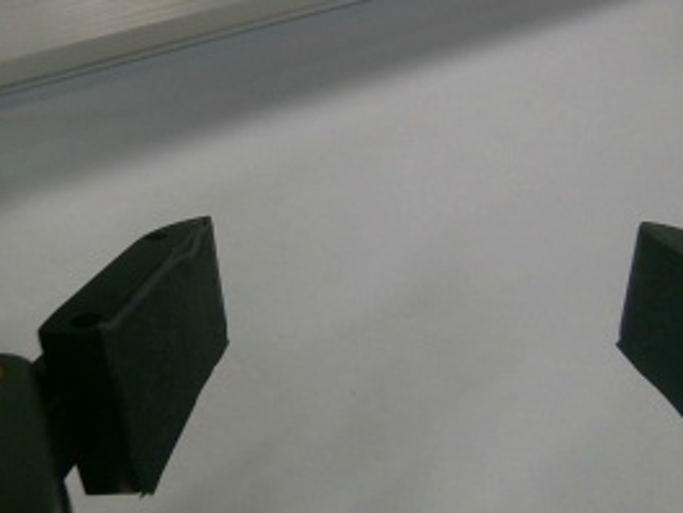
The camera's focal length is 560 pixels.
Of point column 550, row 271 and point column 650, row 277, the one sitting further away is point column 550, row 271.
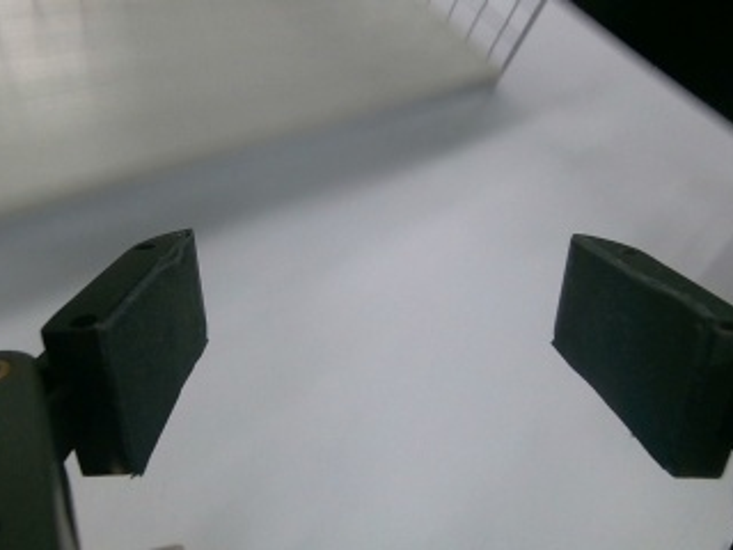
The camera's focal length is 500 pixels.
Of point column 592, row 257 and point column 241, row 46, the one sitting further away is point column 241, row 46.
